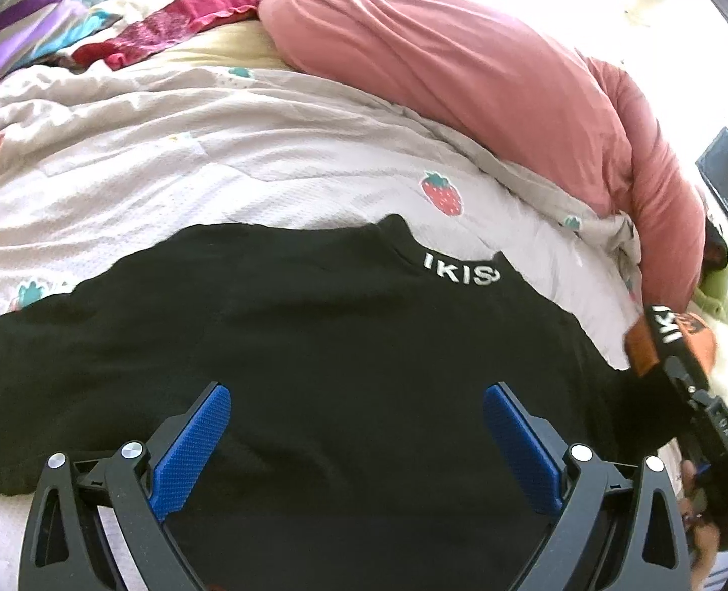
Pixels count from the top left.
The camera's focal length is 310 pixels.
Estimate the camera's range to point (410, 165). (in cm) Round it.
About 36 cm.
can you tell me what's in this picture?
a black garment with white letters on its collar is spread out on a pale strawberry-print sheet, with bunched pink bedding behind it and two gripper fingers with blue pads in front.
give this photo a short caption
black top laid out on a bed
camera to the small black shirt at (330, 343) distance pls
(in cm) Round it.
Close to 19 cm.
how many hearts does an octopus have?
an octopus has three hearts.
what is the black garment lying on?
a strawberry-print sheet
